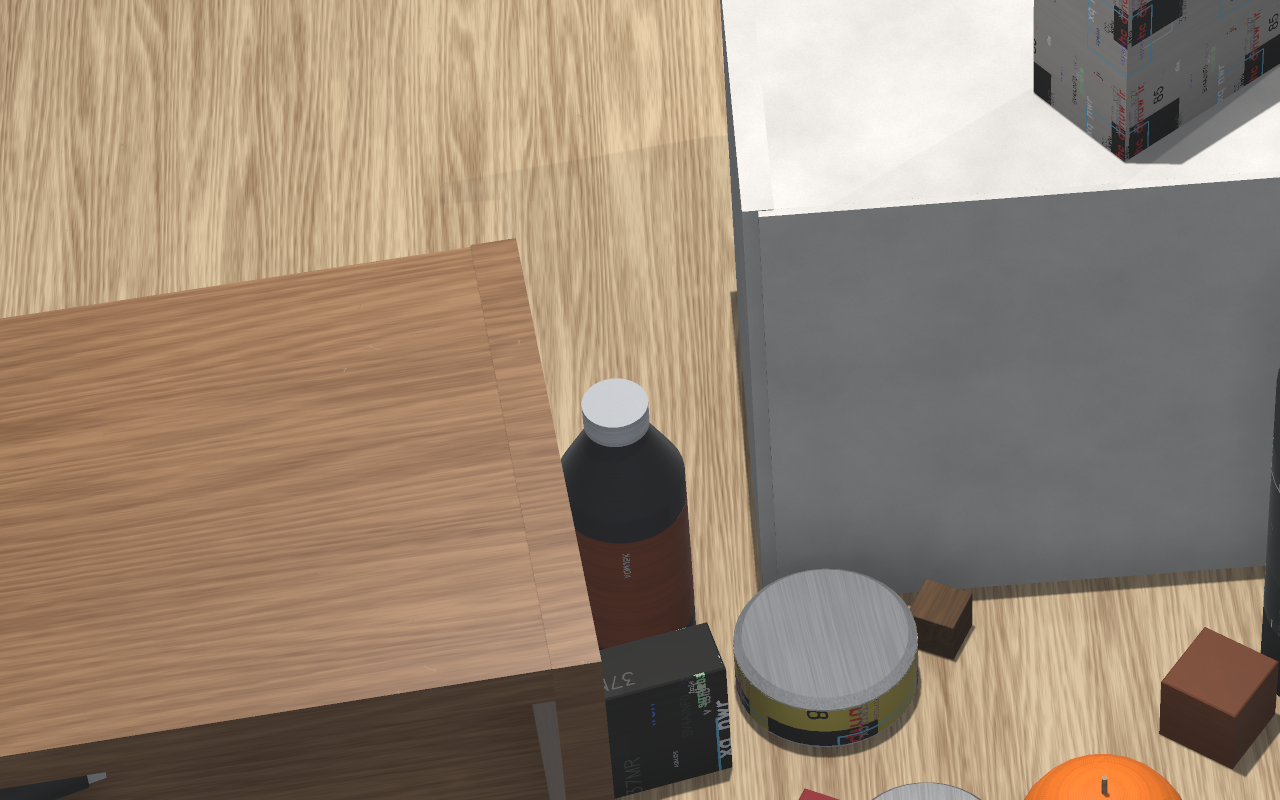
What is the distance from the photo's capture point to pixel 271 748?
2.00 meters

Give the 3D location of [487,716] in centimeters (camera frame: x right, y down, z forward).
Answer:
(-6.2, 12.9, 200.0)

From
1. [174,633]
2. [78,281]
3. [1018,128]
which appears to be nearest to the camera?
[174,633]

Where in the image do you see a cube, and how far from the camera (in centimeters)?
(942, 618), 227.5 centimeters

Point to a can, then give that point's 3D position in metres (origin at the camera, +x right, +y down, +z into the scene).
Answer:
[826,657], at (0.085, 0.118, 2.247)

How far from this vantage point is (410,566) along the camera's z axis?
1793mm

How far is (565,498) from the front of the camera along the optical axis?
71.30 inches

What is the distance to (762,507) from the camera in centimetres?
227.2

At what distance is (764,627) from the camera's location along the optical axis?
2262 mm

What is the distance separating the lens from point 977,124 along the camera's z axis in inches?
85.02

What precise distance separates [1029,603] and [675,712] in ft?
0.65

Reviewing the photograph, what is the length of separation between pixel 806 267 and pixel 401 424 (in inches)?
14.07

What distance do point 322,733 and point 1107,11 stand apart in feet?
1.75

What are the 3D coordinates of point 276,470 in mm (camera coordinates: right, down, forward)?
(-136, 26, 1829)

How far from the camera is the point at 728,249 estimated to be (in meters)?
2.48

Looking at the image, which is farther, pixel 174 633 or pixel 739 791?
pixel 739 791

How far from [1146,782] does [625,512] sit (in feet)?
0.87

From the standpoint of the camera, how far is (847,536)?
2.29 meters

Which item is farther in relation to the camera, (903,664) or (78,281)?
(78,281)
